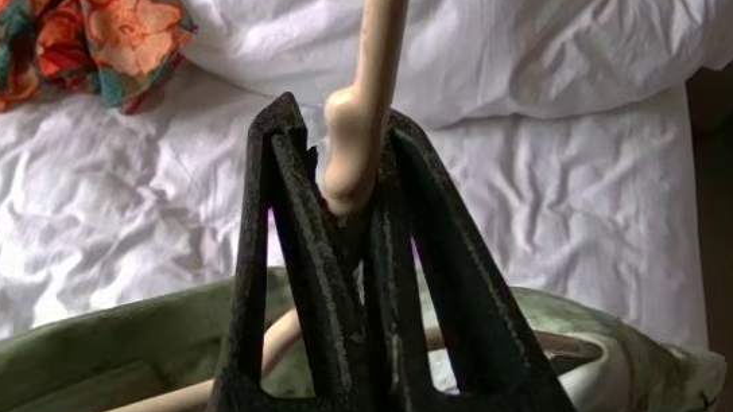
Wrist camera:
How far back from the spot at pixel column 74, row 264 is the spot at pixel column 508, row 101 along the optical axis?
175 millimetres
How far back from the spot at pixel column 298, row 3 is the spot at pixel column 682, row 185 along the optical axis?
184 millimetres
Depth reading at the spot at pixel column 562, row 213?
960 millimetres
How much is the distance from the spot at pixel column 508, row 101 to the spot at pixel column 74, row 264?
483 millimetres
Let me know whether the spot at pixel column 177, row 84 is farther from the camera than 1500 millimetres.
no
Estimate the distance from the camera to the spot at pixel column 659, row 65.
1027 millimetres
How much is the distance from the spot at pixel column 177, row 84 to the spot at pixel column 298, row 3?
164 millimetres
